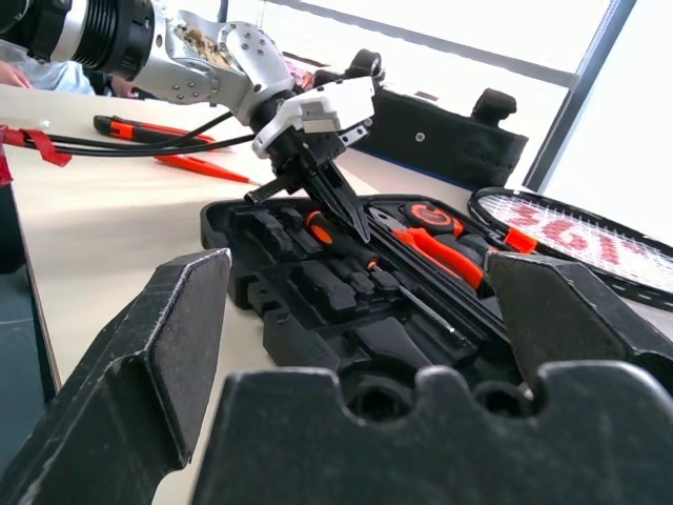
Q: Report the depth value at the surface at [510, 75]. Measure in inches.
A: It's 32 in away.
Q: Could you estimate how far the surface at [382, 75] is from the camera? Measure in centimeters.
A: 71 cm from the camera.
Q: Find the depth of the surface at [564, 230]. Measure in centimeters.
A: Approximately 52 cm.
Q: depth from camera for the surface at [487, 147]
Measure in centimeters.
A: The camera is 60 cm from the surface at [487, 147].
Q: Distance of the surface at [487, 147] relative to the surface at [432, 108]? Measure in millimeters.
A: Around 97 mm.
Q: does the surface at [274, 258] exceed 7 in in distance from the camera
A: yep
